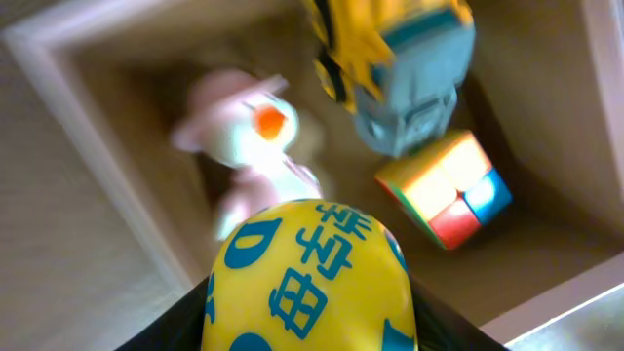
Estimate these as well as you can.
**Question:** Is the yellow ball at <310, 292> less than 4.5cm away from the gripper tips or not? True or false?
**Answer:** True

